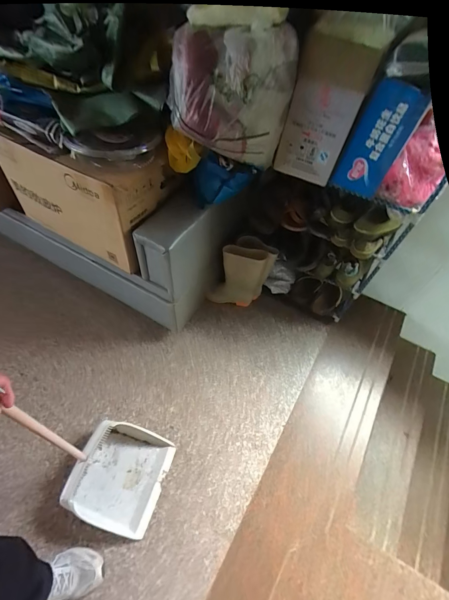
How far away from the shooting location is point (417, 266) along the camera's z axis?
133.3 cm

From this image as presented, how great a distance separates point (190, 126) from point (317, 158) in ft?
1.17

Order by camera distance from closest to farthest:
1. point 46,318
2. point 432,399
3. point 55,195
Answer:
point 55,195, point 46,318, point 432,399

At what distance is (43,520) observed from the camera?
903 millimetres

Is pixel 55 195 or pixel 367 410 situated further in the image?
pixel 367 410

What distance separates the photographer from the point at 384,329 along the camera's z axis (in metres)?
1.39

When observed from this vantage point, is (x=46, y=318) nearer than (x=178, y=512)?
No

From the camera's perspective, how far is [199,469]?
39.50 inches

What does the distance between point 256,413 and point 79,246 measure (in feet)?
2.92

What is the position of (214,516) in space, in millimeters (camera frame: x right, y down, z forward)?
(-30, 642, 931)

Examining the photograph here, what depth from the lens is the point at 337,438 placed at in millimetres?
1083

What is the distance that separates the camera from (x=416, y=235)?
1.26m

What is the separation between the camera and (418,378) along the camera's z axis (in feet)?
4.68

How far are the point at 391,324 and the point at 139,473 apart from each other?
3.906 feet

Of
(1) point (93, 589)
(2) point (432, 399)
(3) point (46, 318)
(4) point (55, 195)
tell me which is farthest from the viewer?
(2) point (432, 399)

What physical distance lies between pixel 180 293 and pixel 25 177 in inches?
25.48

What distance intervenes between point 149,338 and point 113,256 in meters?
0.38

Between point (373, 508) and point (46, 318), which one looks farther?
point (46, 318)

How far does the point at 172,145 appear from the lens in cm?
88.0

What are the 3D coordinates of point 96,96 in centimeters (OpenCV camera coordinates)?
(-42.5, -67.3, 103.7)

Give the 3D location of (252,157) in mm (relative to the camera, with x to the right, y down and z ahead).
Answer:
(76, -392, 860)

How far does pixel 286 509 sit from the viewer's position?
95.3cm

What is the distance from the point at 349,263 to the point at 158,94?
0.87 metres
